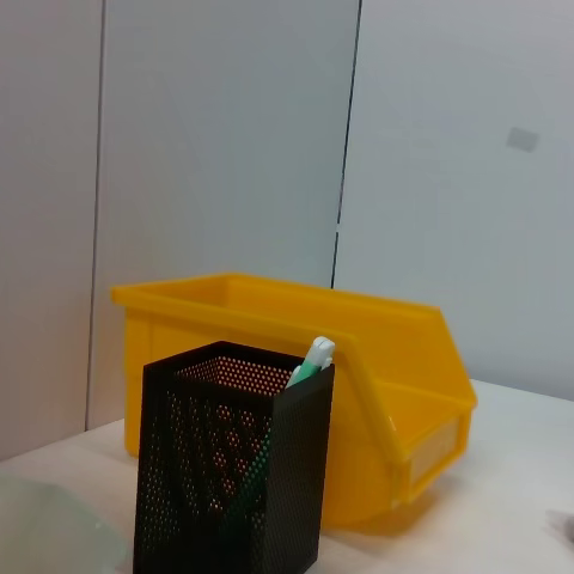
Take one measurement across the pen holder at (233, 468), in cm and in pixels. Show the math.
True size ≈ 9.7 cm
Edge pixels: (139, 450), (326, 460)
Size in pixels = sqrt((326 - 139)^2 + (460 - 450)^2) = 187 px
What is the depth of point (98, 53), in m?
0.51
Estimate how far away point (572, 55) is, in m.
0.76
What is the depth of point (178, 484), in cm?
34.8
